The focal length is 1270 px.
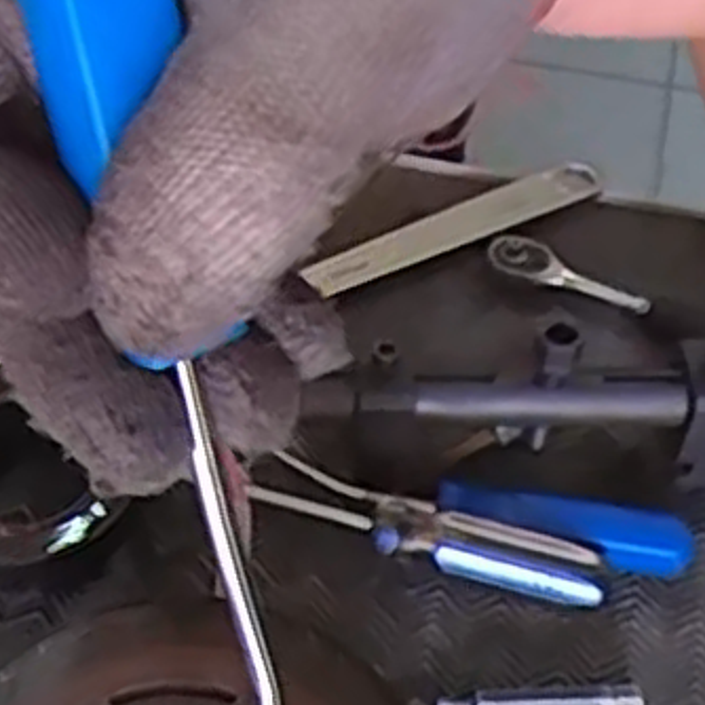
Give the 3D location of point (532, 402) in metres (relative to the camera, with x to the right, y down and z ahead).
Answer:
(0.071, 0.020, 0.511)

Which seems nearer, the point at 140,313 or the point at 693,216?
the point at 140,313

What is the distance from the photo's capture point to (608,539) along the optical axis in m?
0.510

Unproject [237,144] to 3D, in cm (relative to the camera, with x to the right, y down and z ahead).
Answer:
(-1.6, -2.8, 17.1)

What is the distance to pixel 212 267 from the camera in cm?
17.9

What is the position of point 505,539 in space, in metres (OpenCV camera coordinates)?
(0.059, 0.073, 0.502)

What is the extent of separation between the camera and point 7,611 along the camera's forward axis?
49.1 cm

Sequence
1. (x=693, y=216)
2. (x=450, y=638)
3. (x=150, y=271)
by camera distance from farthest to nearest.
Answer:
(x=693, y=216)
(x=450, y=638)
(x=150, y=271)

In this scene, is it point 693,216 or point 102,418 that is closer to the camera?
point 102,418

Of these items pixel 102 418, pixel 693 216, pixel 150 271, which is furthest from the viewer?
pixel 693 216

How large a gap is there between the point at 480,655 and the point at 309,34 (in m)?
0.358

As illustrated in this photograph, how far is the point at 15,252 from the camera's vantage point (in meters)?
0.187

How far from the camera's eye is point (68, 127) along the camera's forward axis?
0.638 ft

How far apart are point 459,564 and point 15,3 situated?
0.342 m

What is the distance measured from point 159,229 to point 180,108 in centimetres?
1.7

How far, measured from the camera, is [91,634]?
0.886 ft

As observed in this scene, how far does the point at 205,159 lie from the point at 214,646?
0.433 feet

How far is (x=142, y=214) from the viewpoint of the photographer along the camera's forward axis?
0.176 meters

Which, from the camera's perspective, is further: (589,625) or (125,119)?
(589,625)

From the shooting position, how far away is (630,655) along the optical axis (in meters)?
0.493

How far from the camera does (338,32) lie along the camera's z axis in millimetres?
180

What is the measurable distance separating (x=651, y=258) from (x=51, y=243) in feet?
1.571

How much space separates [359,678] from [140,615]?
49 mm
